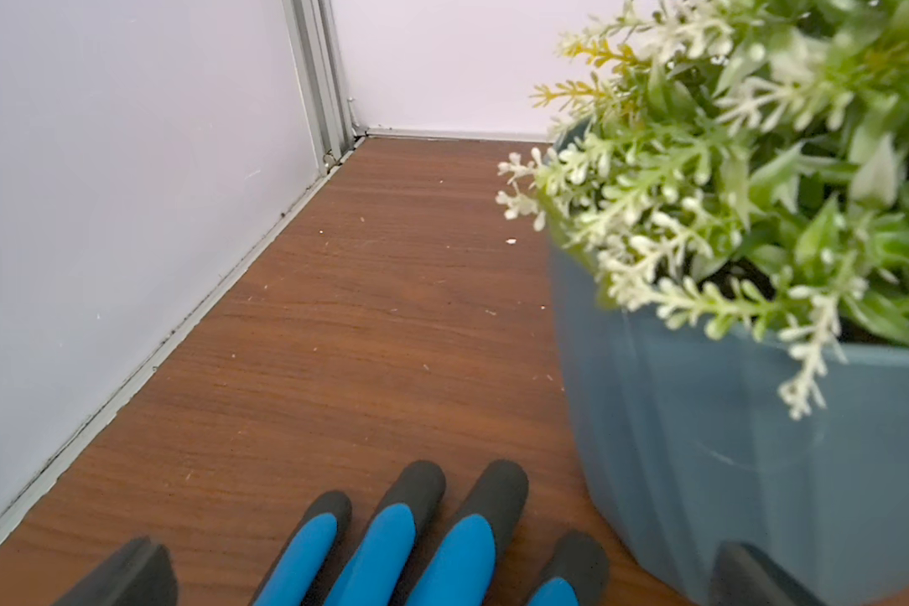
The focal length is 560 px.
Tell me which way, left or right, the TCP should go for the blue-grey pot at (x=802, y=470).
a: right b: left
a
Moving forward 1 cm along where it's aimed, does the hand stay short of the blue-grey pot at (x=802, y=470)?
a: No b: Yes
b
